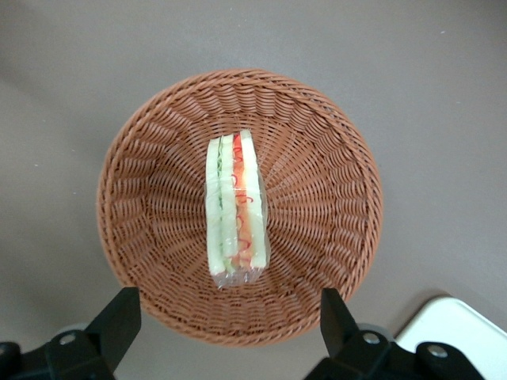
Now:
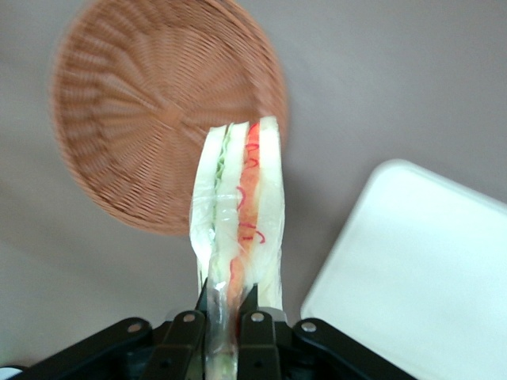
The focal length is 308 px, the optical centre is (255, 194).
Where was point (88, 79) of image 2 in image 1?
[150, 150]
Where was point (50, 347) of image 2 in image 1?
out of view
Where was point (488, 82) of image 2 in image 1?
out of view
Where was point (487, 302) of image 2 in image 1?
out of view
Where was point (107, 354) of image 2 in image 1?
on the gripper
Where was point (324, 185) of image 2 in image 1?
[376, 302]
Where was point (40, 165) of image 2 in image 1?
[51, 223]
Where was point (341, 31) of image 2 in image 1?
[429, 162]
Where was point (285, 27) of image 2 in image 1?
[377, 144]
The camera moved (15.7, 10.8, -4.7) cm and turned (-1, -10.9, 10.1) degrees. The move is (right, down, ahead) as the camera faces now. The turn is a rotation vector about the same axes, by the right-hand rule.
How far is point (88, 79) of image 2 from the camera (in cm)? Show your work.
Same point in image 1: (150, 150)
Lens distortion: small
Without the rotation = (150, 150) rotated by (1, 10.9, -10.1) degrees = (206, 160)
Disparity in x = 206 - 88 = 118 px
Pixels from centre = 206 - 255 = -49 px
Depth = (focal length · move right - pixels from centre · move ahead) / disparity = (308 · 15.7 - (-49) · (-4.7)) / 118 = (4835.6 - 230.3) / 118 = 4605.3 / 118 = 39.0 cm
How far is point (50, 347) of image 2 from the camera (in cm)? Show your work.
Same point in image 1: out of view, so can't triangulate
Depth ≈ 52.3 cm
